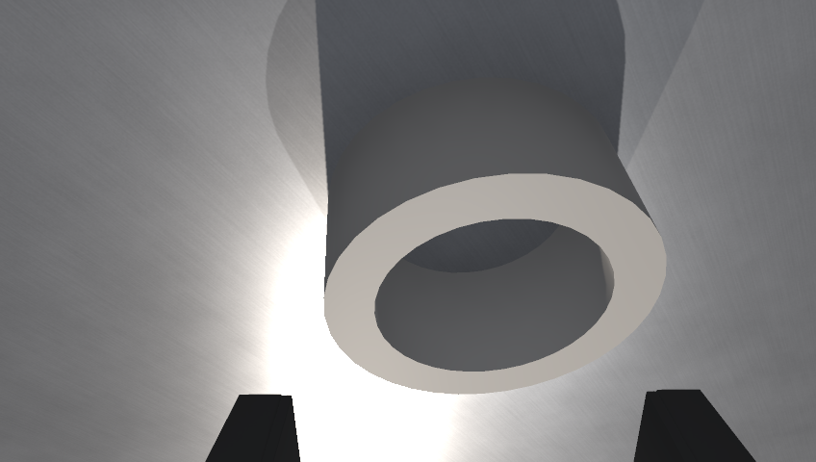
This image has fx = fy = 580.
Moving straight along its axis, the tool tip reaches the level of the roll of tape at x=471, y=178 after 4.1 centimetres.
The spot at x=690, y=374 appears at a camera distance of 31.8 centimetres.
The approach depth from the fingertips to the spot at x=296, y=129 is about 8.8 centimetres.
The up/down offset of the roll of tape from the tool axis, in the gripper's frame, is 4.4 centimetres up.
